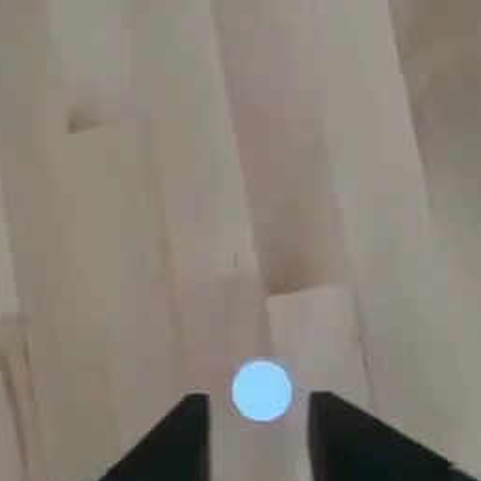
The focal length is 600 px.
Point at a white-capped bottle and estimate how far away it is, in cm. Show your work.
Position in the image: (262, 389)
Edge pixels: (262, 361), (262, 422)
Apparent size = 422 - 361 = 61 px
True size ≈ 2.7 cm
Depth = focal length × true size / apparent size = 600 × 2.7 / 61 = 26.6 cm
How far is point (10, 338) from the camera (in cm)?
35.3
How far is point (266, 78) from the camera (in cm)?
33.0
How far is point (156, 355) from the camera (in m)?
0.337
